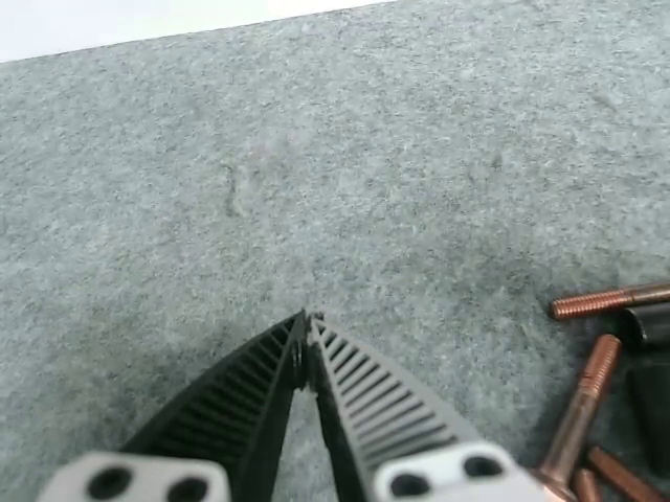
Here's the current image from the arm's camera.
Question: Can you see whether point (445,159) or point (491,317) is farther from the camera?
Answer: My answer is point (445,159).

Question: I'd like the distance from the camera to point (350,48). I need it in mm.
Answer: Approximately 347 millimetres.

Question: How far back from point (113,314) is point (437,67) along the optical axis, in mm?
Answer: My estimate is 85 millimetres.

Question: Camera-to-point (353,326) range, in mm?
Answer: Approximately 205 millimetres.

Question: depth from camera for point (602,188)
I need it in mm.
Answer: The depth is 231 millimetres.

